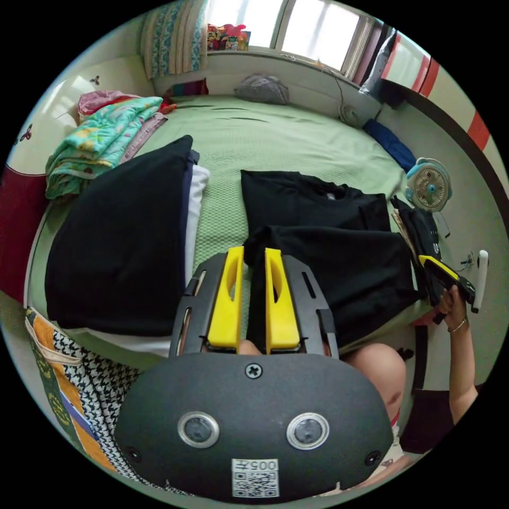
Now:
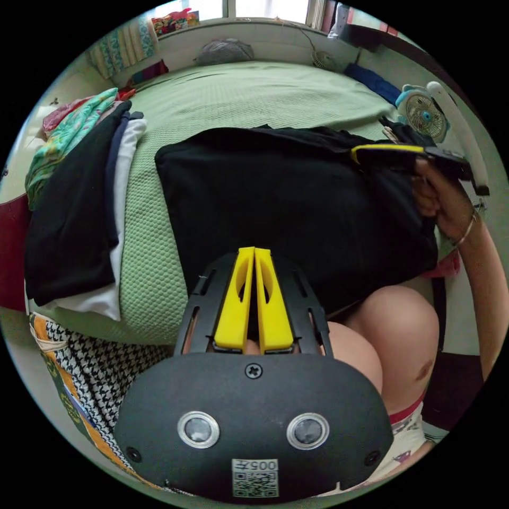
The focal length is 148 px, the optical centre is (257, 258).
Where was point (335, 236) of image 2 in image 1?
[348, 314]
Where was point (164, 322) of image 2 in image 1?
hidden
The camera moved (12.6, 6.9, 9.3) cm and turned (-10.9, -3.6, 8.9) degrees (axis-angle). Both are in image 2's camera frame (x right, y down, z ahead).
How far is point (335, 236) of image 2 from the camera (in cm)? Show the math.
Same point in image 1: (348, 314)
Lens distortion: too large to triangulate
Depth by eye: about 19.6 cm
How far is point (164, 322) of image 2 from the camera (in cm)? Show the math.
Same point in image 1: hidden, so can't triangulate
Depth by eye: about 19.3 cm
